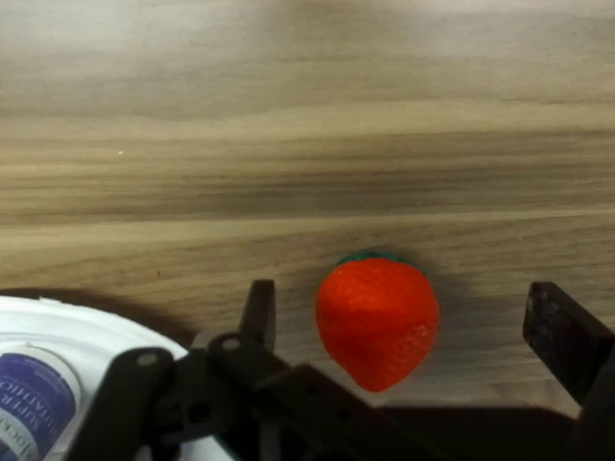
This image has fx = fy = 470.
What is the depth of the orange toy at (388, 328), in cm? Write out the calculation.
True size ≈ 4.5 cm
Endpoints: (332, 269), (421, 362)
Apparent size = √((421 − 332)² + (362 − 269)²) = 129 px
Distance from the camera = focal length × true size ÷ apparent size = 470 × 4.5 ÷ 129 = 16.4 cm
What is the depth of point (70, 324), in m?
0.178
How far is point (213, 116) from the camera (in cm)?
17.5
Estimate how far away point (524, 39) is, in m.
0.166
